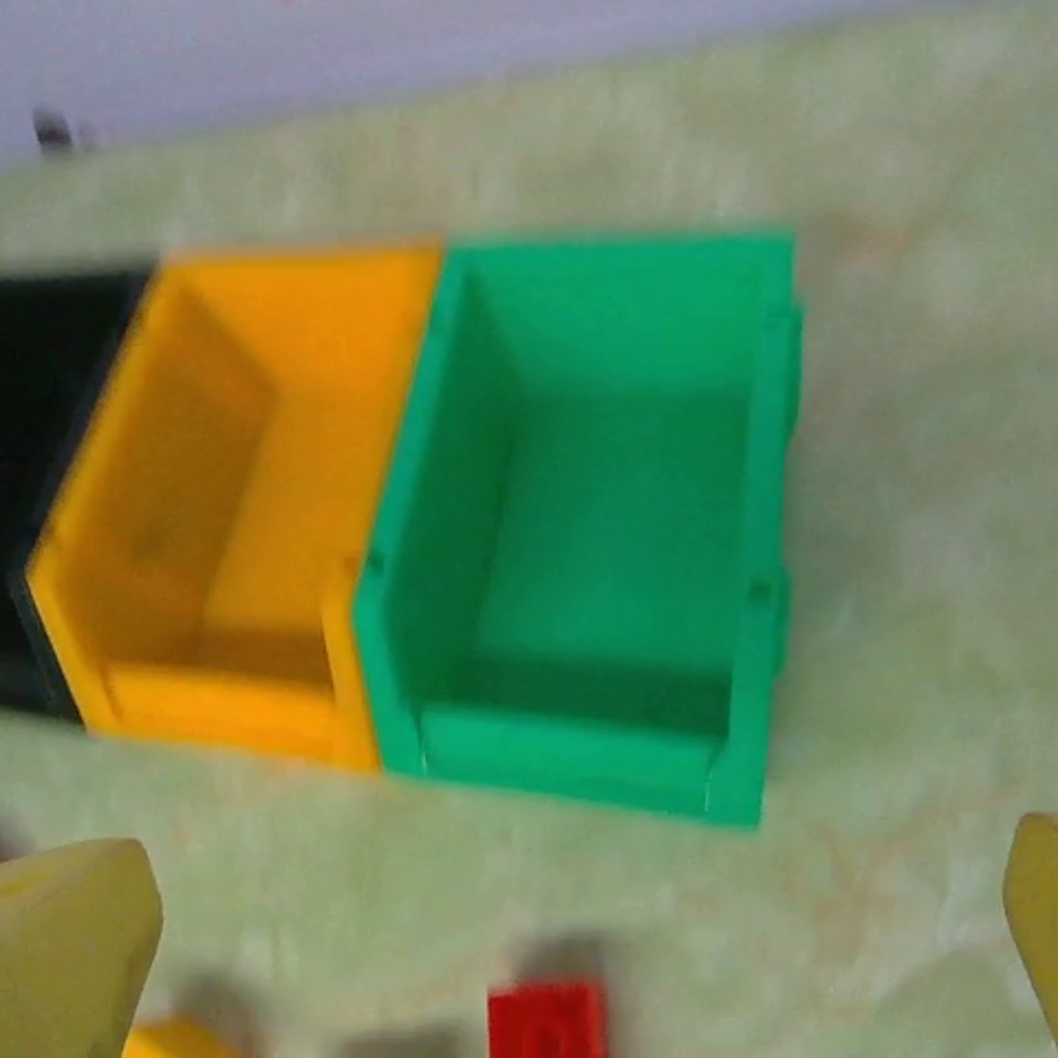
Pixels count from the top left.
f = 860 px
### Could you tell me whether the green plastic bin seen at 571,605 would fit into a gap 5 cm wide? Return JSON.
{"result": false}

### Estimate the physical length of the green plastic bin seen at 571,605 from the picture. Answer in cm. Return JSON.
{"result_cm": 17.9}

